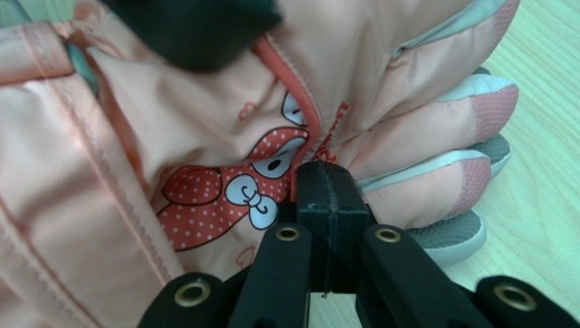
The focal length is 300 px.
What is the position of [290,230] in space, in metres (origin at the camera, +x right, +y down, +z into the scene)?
(0.000, 0.015, 0.069)

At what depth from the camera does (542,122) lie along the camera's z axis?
0.15 metres

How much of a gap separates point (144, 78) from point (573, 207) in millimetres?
176

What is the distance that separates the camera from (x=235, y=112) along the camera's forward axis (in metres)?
0.08

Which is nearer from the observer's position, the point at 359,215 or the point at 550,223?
the point at 359,215

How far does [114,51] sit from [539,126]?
0.607ft

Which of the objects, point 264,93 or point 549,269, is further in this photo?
point 549,269

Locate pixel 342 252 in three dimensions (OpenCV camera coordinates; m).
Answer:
(0.014, 0.022, 0.075)

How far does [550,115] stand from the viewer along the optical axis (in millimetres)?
150

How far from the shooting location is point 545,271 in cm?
12.1

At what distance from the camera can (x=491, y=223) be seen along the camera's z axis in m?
0.13

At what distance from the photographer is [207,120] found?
75 mm

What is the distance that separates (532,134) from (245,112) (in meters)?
0.15

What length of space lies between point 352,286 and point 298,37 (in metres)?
0.07

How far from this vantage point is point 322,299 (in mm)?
108

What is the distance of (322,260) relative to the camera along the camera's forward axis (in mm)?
75

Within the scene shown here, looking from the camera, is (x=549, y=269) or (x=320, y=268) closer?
(x=320, y=268)

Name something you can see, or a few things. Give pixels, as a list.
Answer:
- printed fabric [240, 185]
